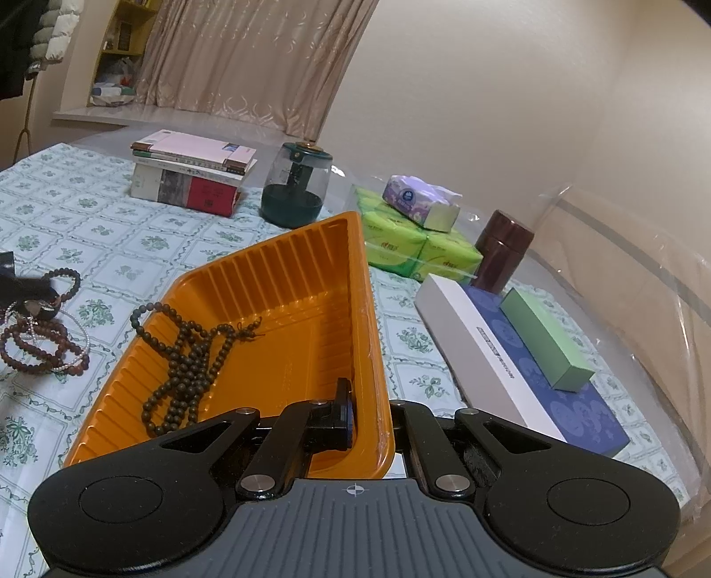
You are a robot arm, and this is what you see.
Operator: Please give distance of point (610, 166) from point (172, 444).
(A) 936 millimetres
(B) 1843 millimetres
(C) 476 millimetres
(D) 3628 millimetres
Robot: (B)
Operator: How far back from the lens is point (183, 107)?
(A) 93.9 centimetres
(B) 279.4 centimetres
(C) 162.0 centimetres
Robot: (C)
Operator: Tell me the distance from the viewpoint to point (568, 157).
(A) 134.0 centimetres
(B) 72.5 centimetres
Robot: (A)
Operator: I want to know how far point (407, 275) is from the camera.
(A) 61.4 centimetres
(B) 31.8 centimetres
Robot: (A)
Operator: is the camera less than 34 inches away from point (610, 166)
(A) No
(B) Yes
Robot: (A)
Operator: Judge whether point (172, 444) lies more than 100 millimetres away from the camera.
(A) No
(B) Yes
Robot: (A)
